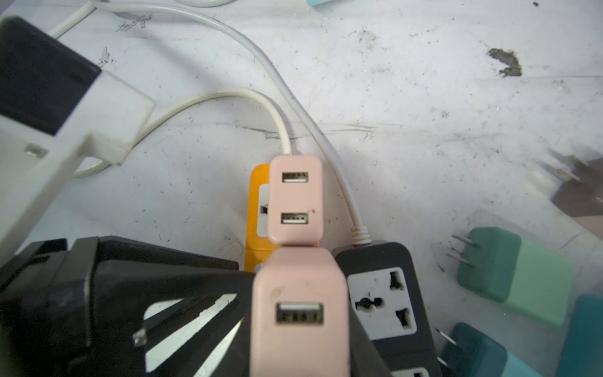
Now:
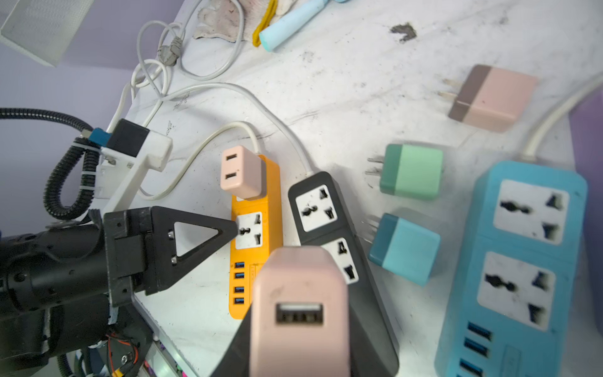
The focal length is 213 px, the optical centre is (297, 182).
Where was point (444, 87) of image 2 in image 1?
[549, 159]
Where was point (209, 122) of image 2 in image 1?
[186, 78]
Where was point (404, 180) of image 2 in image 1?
[521, 293]
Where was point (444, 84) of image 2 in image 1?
[550, 155]
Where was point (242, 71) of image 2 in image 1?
[257, 17]
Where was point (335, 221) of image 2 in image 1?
[413, 336]
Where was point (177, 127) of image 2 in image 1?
[121, 64]
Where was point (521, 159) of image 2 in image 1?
out of view
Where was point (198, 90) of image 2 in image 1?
[170, 16]
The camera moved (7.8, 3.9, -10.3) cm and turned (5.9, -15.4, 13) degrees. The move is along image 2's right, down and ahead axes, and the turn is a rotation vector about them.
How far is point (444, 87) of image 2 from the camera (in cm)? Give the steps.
Same point in image 1: (549, 159)
Lens distortion: small, but non-square pixels can throw off triangulation
Depth ~ 21.5 cm
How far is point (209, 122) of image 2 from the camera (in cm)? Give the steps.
Same point in image 1: (186, 78)
Lens distortion: small, but non-square pixels can throw off triangulation
Depth ~ 34.9 cm
